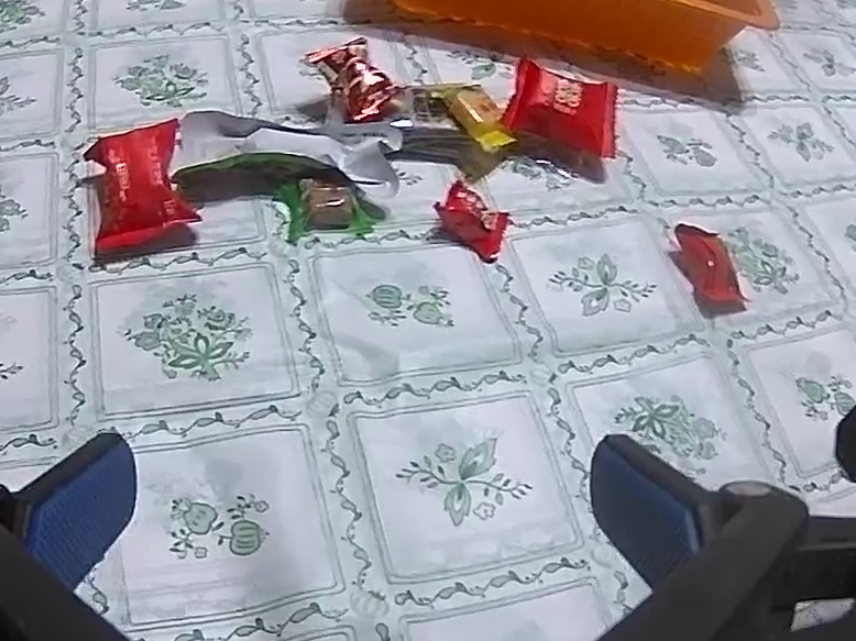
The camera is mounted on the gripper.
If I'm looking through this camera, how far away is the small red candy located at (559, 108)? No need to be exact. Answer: 17 in
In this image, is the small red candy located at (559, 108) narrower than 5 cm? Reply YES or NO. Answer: YES
